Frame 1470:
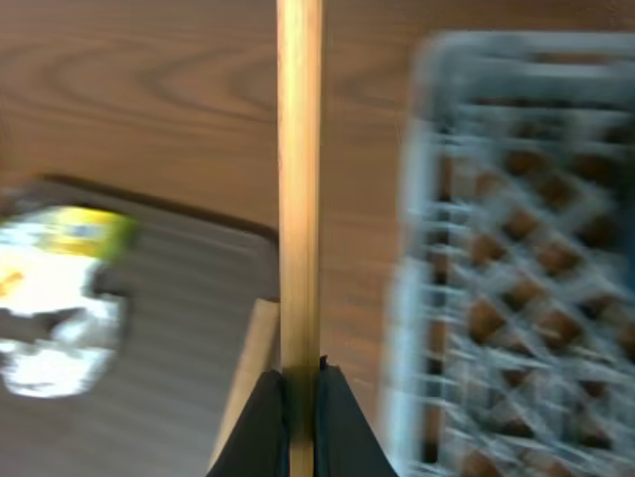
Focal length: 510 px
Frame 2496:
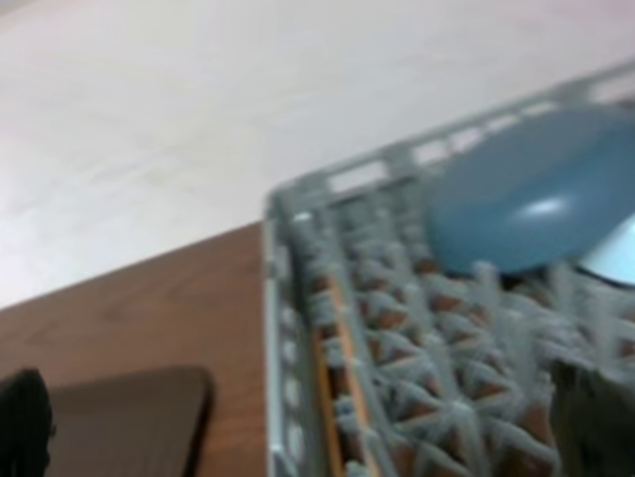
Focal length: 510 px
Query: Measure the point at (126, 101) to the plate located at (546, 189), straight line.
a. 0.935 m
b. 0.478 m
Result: b
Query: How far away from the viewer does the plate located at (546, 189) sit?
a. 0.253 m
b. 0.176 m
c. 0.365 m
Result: c
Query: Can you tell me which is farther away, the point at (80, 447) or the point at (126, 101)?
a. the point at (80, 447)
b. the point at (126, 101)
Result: b
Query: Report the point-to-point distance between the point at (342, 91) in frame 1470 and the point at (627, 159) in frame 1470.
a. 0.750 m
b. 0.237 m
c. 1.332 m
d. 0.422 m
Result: b
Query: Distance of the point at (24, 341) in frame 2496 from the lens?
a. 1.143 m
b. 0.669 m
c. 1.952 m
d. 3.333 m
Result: b
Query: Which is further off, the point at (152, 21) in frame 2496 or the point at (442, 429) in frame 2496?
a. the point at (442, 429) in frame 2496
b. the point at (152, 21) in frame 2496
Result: b
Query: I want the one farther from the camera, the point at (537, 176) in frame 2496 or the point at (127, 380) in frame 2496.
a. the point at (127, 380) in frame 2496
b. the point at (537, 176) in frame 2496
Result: a
